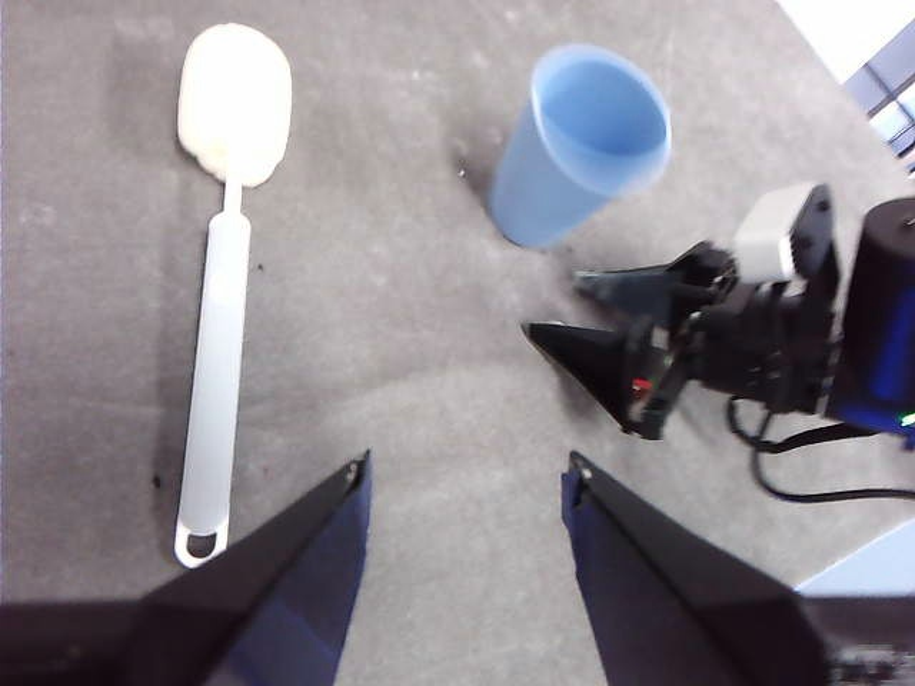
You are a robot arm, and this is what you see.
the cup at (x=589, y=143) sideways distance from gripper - right 0.074 m
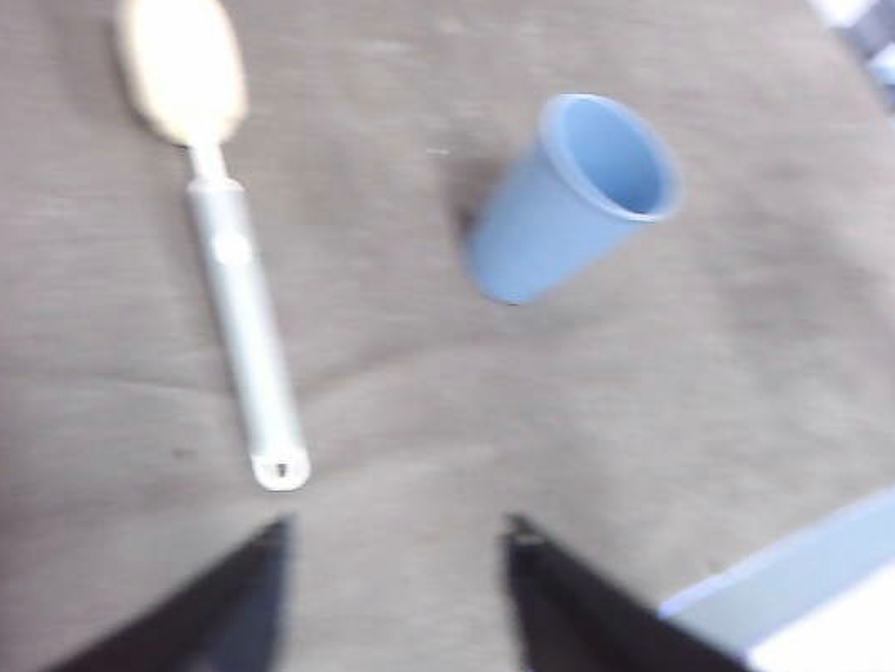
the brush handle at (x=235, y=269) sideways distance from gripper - left 0.079 m
